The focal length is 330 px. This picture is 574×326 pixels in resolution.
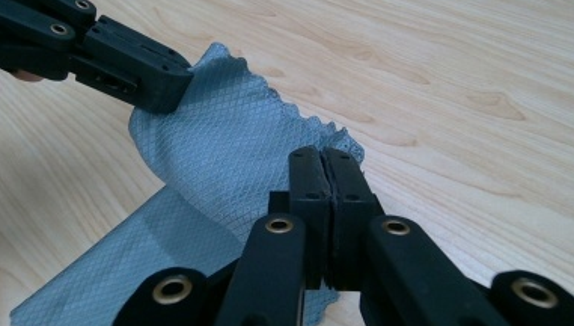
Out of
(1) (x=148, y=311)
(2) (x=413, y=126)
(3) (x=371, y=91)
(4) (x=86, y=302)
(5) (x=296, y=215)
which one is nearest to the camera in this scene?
(1) (x=148, y=311)

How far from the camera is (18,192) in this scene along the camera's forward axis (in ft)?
0.726

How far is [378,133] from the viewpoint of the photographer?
0.723 feet

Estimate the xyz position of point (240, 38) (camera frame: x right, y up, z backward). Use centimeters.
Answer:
(-4.3, 11.5, -30.3)

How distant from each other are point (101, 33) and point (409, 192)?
0.172 m

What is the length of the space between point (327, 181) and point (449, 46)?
24.2 centimetres

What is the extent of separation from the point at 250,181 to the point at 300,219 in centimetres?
3.9

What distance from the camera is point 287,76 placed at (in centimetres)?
26.5

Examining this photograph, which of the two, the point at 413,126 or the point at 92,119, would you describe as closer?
the point at 413,126

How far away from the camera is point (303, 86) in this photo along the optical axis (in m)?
0.256

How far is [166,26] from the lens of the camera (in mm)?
328

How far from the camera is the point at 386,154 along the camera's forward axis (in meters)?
0.210

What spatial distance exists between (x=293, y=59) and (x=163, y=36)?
0.135 m

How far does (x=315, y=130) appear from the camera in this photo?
0.118 metres

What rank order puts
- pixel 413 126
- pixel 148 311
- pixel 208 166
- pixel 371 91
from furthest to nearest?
pixel 371 91, pixel 413 126, pixel 208 166, pixel 148 311

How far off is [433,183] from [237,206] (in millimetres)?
136

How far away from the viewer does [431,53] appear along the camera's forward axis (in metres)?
0.265

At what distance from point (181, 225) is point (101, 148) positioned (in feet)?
0.325

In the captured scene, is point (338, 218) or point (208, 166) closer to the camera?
point (338, 218)

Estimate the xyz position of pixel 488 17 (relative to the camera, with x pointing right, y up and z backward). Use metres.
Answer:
(0.180, 0.130, -0.287)

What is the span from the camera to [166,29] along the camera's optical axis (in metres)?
0.325

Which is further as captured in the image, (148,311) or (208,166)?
(208,166)

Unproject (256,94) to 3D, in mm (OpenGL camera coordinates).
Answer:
(-12, 28, -136)
